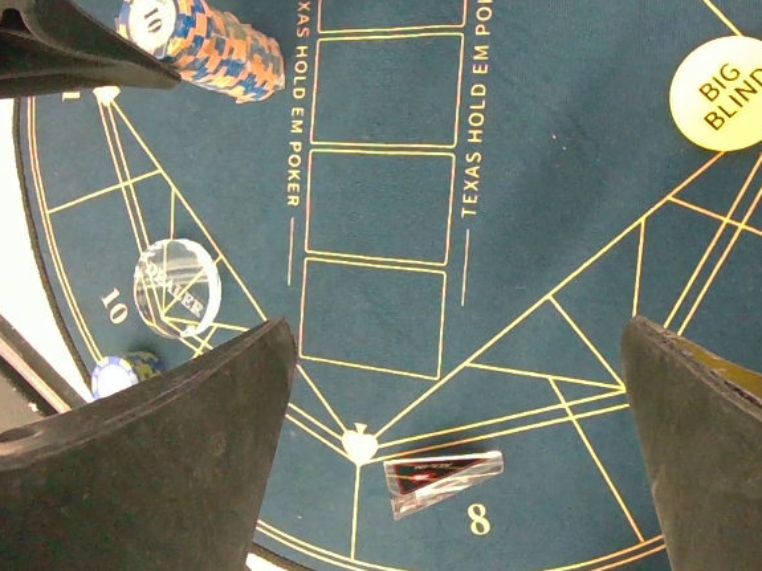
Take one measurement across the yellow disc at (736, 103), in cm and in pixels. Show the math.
Physical span: about 4.9 cm
Edges: (706, 44), (755, 141)
Apparent span = sqrt((755 - 706)^2 + (141 - 44)^2) = 109 px
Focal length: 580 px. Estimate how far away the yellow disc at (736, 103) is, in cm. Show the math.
Distance = focal length * physical span / apparent span = 580 * 4.9 / 109 = 26.1 cm
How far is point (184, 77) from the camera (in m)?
0.288
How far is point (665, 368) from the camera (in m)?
0.116
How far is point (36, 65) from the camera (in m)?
0.226
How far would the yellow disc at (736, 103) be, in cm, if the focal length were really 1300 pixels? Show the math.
Distance = focal length * physical span / apparent span = 1300 * 4.9 / 109 = 58.4 cm
